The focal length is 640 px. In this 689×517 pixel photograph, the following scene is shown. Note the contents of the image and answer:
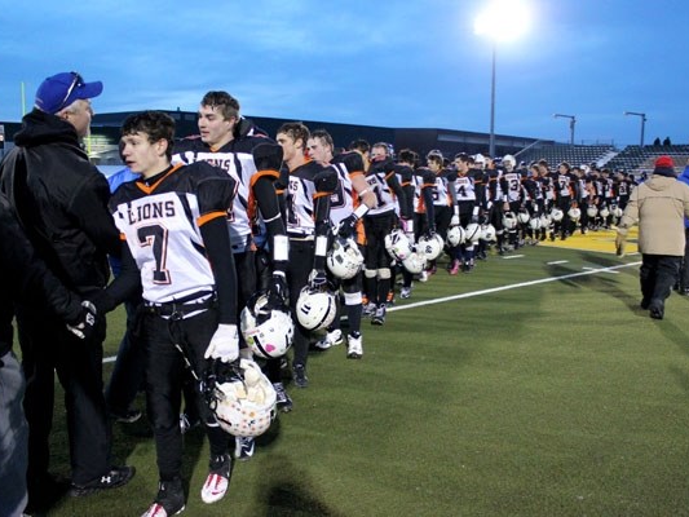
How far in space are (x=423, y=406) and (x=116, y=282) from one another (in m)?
2.64

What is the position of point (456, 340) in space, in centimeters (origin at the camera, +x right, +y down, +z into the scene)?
(122, 89, 697)

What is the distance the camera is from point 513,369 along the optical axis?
19.5ft

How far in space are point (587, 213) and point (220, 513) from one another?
19.1 metres

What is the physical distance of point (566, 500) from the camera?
3.51 metres

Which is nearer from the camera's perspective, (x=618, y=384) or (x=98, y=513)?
(x=98, y=513)

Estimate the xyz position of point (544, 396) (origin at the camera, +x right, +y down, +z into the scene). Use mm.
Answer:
(1634, 1122, 5223)

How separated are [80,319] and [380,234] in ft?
18.1

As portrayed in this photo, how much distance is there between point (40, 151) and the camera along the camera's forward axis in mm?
3492

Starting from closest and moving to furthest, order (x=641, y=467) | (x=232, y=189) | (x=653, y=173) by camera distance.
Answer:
(x=232, y=189) < (x=641, y=467) < (x=653, y=173)

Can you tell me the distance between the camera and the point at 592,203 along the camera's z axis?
817 inches

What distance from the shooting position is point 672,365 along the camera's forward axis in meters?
6.10

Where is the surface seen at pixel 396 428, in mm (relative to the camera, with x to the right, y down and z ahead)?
(368, 1208, 4560)

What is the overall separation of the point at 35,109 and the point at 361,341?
4.00m

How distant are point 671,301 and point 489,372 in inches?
193

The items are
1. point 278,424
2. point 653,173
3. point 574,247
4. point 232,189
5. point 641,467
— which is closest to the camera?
point 232,189

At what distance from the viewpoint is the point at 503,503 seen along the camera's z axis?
11.4ft

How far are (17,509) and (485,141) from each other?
52.0m

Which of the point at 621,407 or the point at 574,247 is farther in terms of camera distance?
the point at 574,247

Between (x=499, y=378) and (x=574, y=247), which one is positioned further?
(x=574, y=247)

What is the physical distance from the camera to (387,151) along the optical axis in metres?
9.13

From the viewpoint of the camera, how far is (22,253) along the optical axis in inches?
99.4

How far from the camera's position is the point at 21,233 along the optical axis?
2536mm
